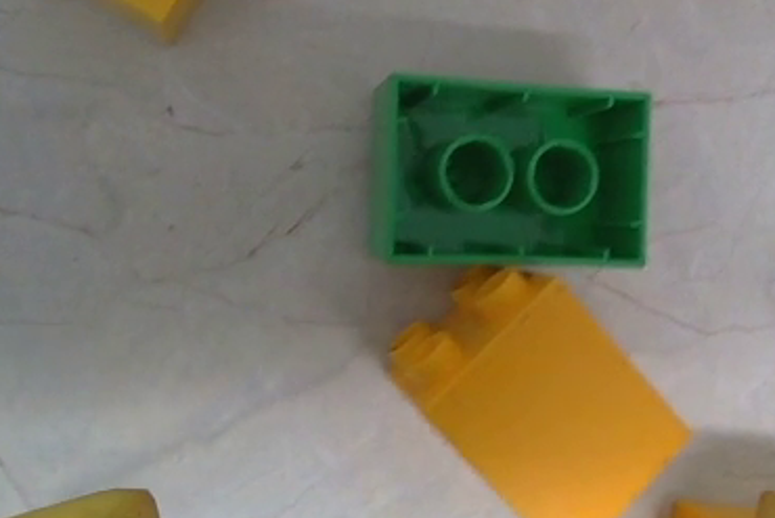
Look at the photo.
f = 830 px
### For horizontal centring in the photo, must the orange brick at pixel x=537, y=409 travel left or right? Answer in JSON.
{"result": "left"}

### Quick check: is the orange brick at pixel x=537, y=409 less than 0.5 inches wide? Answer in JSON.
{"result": false}

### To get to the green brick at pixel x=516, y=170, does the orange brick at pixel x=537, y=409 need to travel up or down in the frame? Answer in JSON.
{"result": "up"}

